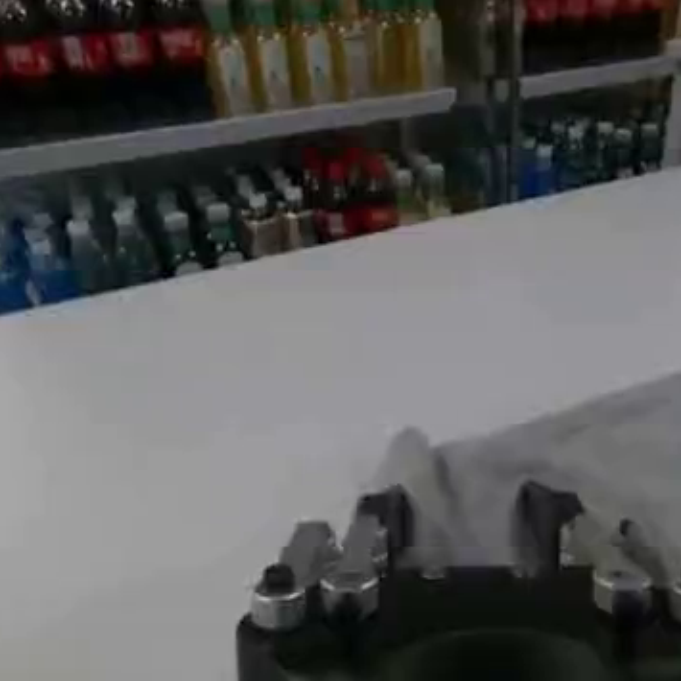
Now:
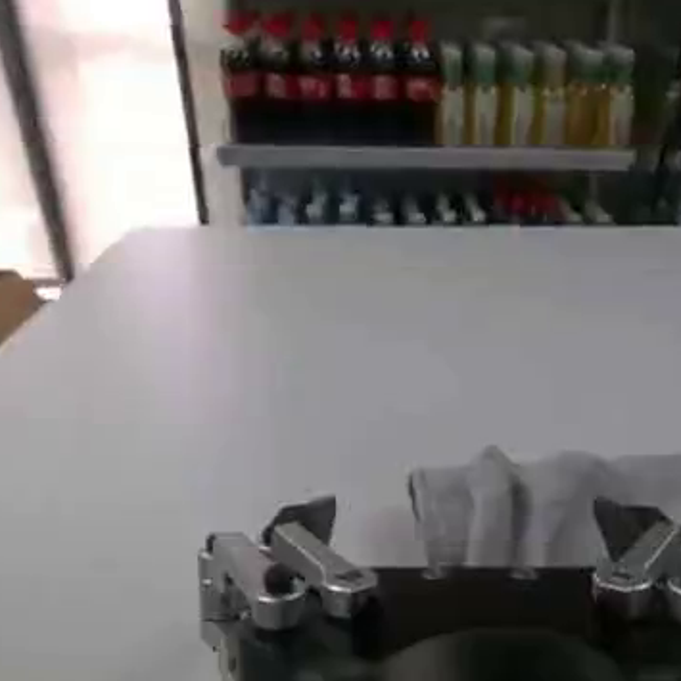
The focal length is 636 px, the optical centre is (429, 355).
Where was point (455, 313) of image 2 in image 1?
[431, 439]
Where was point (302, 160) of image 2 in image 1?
[40, 163]
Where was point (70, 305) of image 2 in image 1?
out of view
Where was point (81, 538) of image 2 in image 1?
out of view
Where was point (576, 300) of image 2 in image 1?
[588, 351]
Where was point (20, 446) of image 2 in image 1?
out of view
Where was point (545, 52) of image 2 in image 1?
out of view
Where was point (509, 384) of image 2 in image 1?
hidden
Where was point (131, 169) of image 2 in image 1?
out of view
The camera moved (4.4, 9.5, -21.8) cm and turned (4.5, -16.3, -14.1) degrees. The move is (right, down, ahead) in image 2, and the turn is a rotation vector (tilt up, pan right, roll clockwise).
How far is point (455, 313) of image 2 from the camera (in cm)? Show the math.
In image 1: (431, 439)
Lens distortion: small
With the camera's turn undone = (431, 439) rotated by (-4.5, 16.3, 14.1) degrees = (588, 515)
Parallax in y = 515 − 313 = 202 px
Pixels from centre = 515 − 355 = 160 px
Depth = (focal length × move down − pixels from centre × move ahead) / parallax = (636 × 9.5 − 160 × (-21.8)) / 202 = (6042 − (-3488)) / 202 = 9530 / 202 = 47.2 cm
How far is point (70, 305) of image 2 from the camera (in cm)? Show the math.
In image 1: out of view, so can't triangulate
Estimated depth ≈ 46.9 cm
